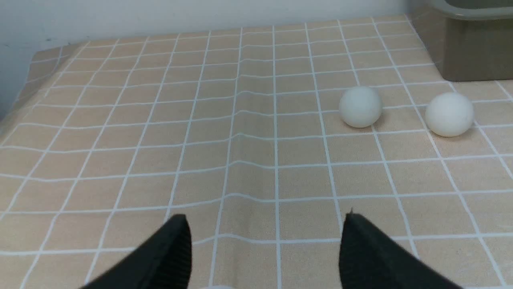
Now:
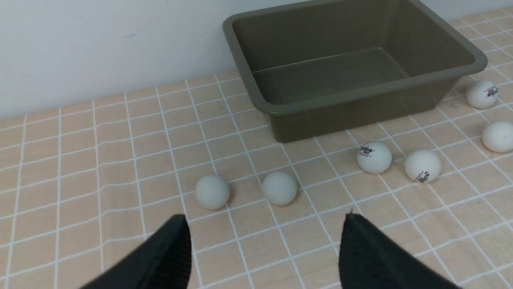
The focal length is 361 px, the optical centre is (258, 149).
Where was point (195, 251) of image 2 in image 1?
[331, 163]
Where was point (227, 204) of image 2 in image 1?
[374, 127]
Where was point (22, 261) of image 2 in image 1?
[152, 139]
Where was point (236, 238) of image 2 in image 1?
[383, 161]
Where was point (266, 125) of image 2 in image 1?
[429, 63]
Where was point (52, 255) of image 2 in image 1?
[181, 139]
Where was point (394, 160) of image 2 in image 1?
out of view
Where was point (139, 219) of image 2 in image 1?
[272, 125]
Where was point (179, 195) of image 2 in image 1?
[318, 111]
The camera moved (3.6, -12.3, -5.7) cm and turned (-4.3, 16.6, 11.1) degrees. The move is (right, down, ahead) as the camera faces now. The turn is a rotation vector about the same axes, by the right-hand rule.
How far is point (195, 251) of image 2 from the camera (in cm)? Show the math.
In image 1: (331, 163)
Lens distortion: small
Without the rotation = (331, 163) rotated by (4.3, -16.6, -11.1) degrees = (225, 132)
Shift in y = 132 − 251 = -119 px
Pixels from centre = 132 − 149 = -17 px
Depth = (focal length × move down − pixels from centre × move ahead) / shift = (361 × (-12.3) − (-17) × (-5.7)) / (-119) = (-4440.3 − 96.9) / (-119) = -4537.2 / (-119) = 38.1 cm
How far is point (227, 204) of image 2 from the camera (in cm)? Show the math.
In image 1: (374, 127)
Lens distortion: small
Without the rotation = (374, 127) rotated by (4.3, -16.6, -11.1) degrees = (258, 90)
Shift in y = 90 − 204 = -114 px
Pixels from centre = 90 − 149 = -59 px
Depth = (focal length × move down − pixels from centre × move ahead) / shift = (361 × (-12.3) − (-59) × (-5.7)) / (-114) = (-4440.3 − 336.3) / (-114) = -4776.6 / (-114) = 41.9 cm
